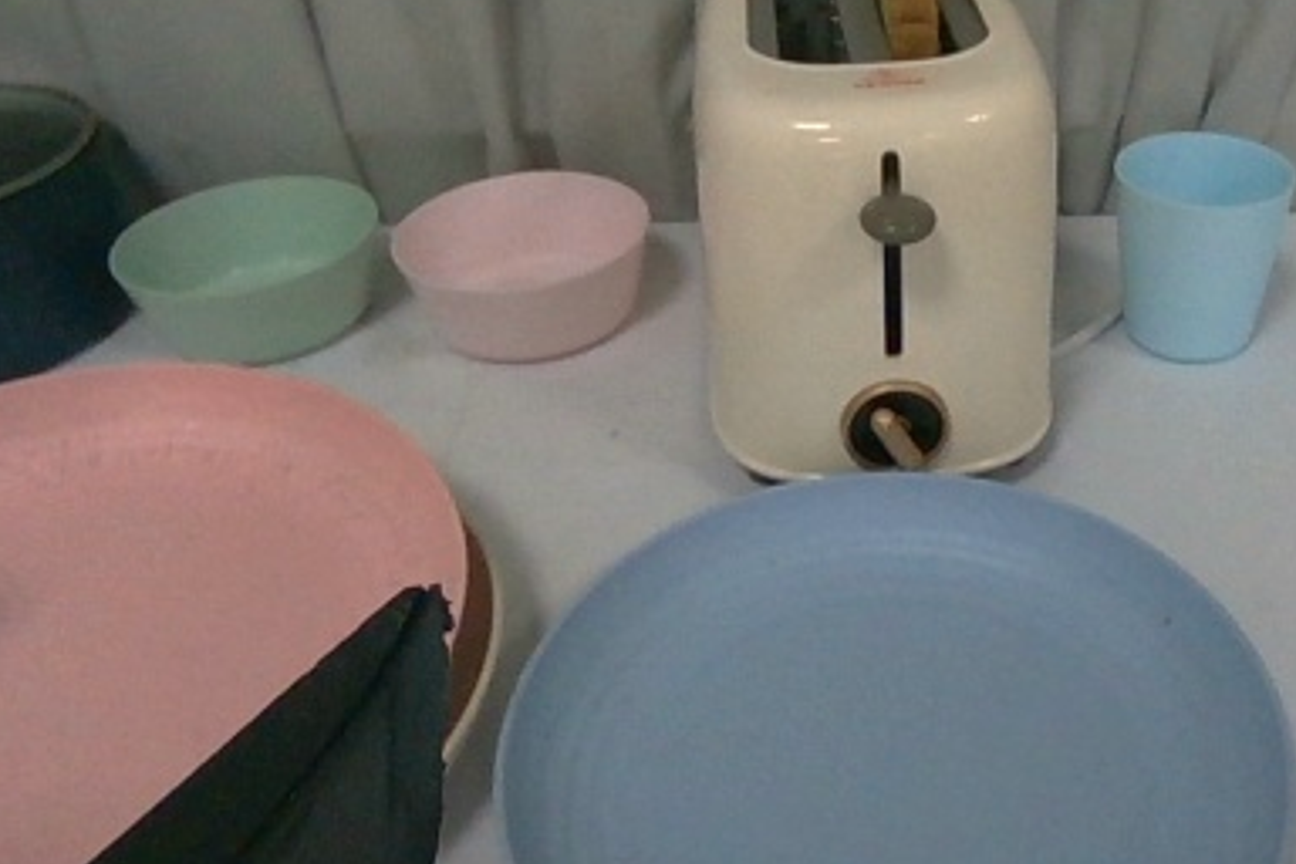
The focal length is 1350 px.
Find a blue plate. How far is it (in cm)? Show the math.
Position in the image: (902, 784)
Edge pixels: (497, 779), (1294, 779)
Apparent size = 1294 - 497 = 797 px
Physical size ~ 22.1 cm
Distance = focal length * physical size / apparent size = 1350 * 22.1 / 797 = 37.4 cm
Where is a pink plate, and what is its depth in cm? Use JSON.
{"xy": [72, 646], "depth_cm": 44.6}
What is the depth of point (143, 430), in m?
0.505
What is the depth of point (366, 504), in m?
0.490
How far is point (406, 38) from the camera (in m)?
0.649
